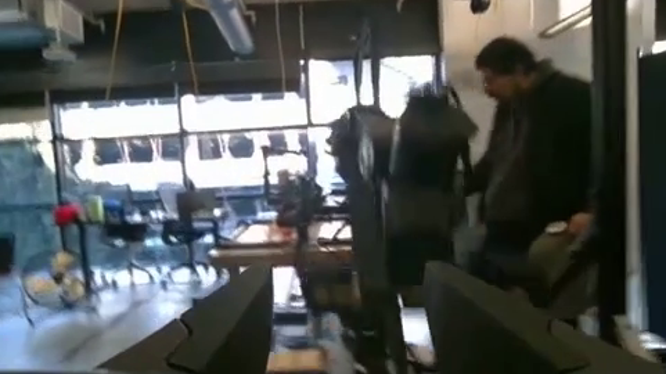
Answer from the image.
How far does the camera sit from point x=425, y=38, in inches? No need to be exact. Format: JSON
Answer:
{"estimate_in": 175}
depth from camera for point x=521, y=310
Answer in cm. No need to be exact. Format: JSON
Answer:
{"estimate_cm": 8}
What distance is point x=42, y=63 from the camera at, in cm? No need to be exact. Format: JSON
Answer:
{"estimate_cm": 437}
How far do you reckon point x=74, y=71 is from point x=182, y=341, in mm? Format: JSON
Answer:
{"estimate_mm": 5175}
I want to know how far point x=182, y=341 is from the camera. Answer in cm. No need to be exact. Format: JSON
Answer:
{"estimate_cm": 6}
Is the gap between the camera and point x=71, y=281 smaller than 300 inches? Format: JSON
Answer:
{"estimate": true}
